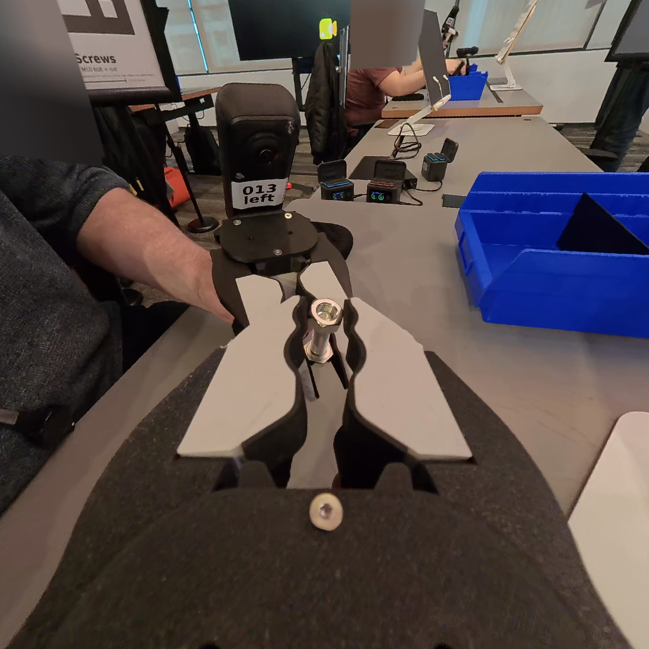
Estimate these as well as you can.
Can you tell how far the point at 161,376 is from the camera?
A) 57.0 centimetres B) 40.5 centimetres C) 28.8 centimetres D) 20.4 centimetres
C) 28.8 centimetres
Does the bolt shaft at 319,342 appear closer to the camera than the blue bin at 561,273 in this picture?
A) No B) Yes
B) Yes
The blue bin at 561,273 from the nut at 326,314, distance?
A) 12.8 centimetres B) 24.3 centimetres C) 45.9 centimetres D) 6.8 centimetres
B) 24.3 centimetres
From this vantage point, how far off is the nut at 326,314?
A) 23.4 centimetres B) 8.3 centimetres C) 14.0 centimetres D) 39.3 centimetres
C) 14.0 centimetres
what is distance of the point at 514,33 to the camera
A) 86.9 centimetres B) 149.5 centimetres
B) 149.5 centimetres
